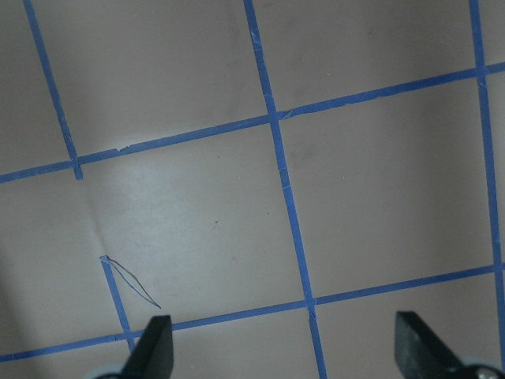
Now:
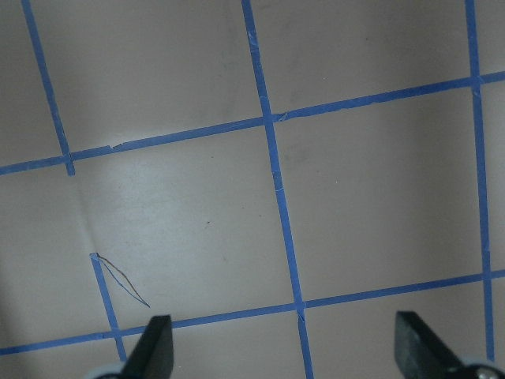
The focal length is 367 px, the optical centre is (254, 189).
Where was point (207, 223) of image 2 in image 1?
[216, 222]
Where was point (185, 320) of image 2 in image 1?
[197, 320]
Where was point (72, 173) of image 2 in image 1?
[80, 177]
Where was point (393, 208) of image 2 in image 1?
[401, 202]
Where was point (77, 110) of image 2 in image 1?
[83, 115]
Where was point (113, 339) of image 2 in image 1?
[125, 340]
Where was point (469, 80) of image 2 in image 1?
[475, 71]
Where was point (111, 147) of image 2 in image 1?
[118, 150]
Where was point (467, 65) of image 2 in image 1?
[472, 55]
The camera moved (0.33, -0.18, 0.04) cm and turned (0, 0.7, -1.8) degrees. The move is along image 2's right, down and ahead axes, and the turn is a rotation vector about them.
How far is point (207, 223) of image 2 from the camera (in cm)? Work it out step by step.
Same point in image 1: (216, 222)
Lens distortion: small
Corrected for the turn = (216, 222) rotated by (0, -0.7, 1.8) degrees = (210, 221)
Disparity in x = 210 − 207 = 3 px, too small to triangulate
Estimated depth ≈ 45.6 cm
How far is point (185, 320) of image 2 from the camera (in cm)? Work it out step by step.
Same point in image 1: (197, 320)
Lens distortion: small
Corrected for the turn = (197, 320) rotated by (0, -0.7, 1.8) degrees = (188, 318)
Disparity in x = 188 − 185 = 3 px, too small to triangulate
Estimated depth ≈ 48.4 cm
